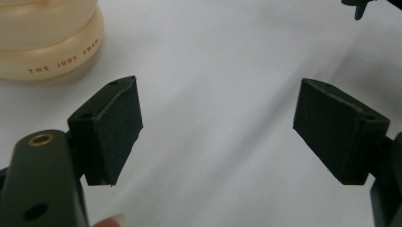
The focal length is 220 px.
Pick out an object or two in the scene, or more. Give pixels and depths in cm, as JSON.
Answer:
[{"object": "cream jar", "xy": [40, 36], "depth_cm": 13.5}]

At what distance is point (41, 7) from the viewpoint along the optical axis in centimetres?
12.4

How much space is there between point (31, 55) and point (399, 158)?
194mm

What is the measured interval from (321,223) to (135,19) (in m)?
0.251

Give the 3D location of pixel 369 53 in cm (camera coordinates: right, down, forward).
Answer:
(24.1, -8.6, 31.0)

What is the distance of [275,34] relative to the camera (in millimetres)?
273

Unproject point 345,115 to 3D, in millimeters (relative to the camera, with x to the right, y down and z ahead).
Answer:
(52, 1, 79)

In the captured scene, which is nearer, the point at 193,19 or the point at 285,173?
the point at 285,173

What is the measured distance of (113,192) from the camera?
14.9 centimetres

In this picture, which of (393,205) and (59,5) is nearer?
(393,205)

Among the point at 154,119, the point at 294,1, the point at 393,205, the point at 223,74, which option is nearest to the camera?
the point at 393,205

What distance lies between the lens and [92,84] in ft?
0.596

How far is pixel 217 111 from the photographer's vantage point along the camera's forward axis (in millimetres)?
200

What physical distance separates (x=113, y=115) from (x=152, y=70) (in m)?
0.127

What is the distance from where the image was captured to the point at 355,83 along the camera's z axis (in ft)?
0.890

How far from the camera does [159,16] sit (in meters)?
0.236

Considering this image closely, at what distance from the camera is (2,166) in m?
0.141

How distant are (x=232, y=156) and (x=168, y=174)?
0.055 metres
